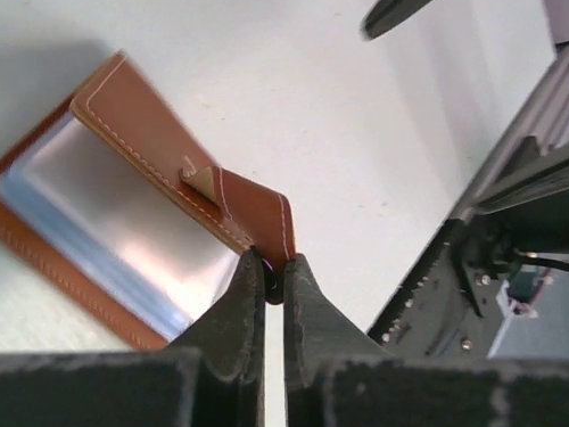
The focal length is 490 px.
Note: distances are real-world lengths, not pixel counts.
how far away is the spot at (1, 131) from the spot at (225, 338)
13.7 cm

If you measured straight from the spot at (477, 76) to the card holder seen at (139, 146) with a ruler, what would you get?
36.8 cm

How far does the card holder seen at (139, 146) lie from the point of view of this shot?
14.7 cm

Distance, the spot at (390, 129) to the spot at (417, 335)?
14.8 cm

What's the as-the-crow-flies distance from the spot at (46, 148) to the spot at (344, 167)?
17.6 cm

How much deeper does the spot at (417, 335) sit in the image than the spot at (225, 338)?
27.0 cm

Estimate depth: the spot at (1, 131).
17.2 cm

